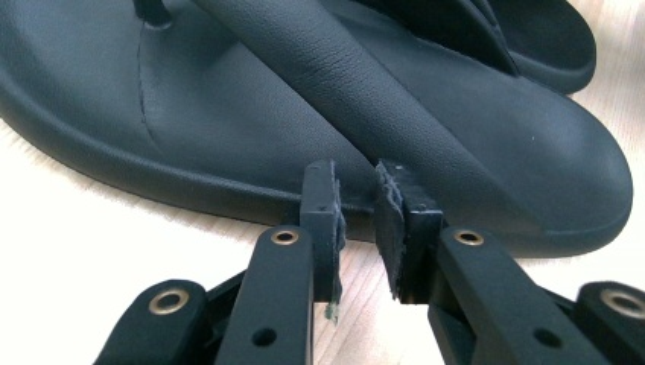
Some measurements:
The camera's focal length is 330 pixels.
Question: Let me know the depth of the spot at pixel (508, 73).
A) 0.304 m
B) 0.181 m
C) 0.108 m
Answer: B) 0.181 m

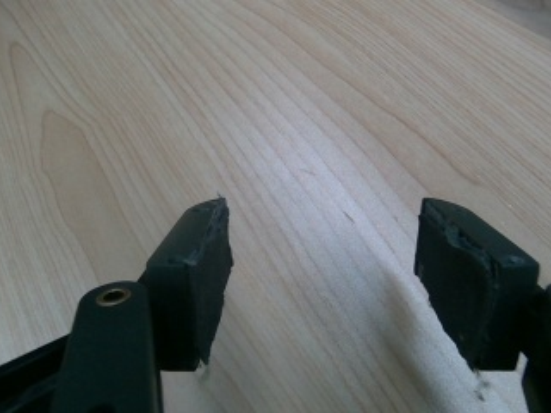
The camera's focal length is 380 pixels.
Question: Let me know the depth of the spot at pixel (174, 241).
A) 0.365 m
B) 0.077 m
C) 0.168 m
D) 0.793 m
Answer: B) 0.077 m

